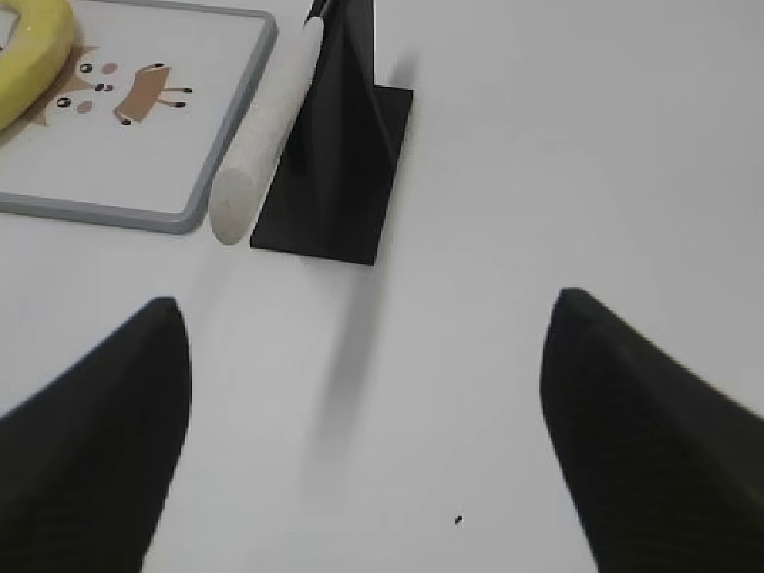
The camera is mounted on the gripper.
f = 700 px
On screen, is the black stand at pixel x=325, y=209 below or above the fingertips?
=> The black stand at pixel x=325, y=209 appears above the fingertips in the camera image.
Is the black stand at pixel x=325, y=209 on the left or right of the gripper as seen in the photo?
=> Left, no doubt.
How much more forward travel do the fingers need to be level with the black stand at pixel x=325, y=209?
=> About 261 millimetres.
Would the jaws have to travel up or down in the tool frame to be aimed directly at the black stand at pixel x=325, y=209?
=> You'd move down.
